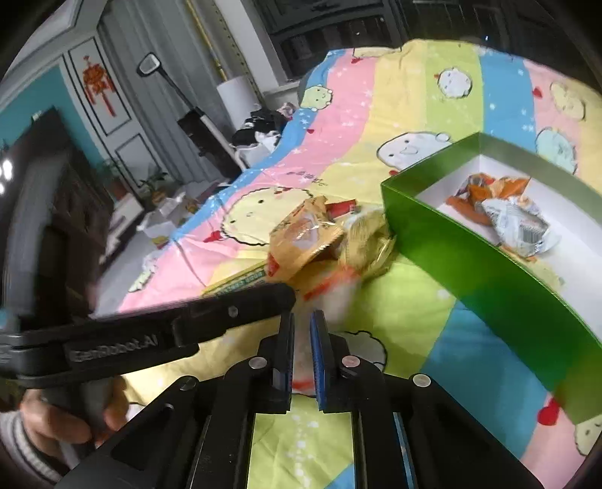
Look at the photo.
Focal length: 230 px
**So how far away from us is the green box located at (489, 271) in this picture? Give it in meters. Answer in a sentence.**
The camera is 0.11 m from the green box located at (489, 271).

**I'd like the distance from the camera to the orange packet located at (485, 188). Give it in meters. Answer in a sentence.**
It's 0.16 m away.

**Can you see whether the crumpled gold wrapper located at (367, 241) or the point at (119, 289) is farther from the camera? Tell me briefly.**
The point at (119, 289), I'd say.

